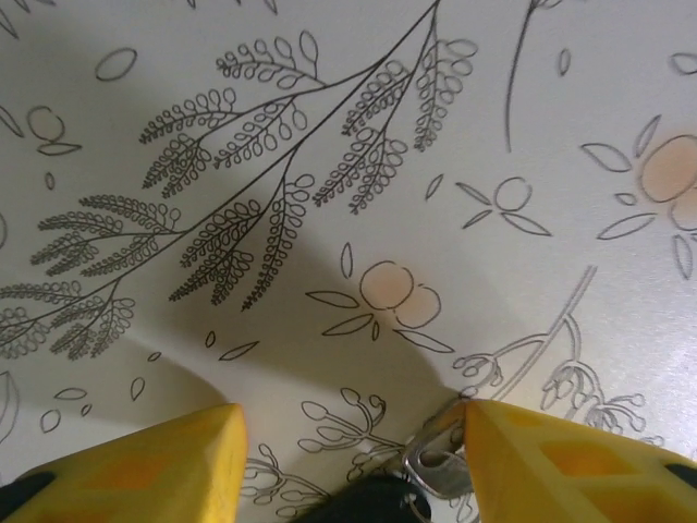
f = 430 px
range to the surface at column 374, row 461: 3.9 inches
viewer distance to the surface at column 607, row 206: 3.2 inches
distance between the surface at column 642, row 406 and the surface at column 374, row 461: 2.5 inches
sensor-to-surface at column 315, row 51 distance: 2.8 inches
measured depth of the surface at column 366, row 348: 3.5 inches
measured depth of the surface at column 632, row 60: 2.9 inches
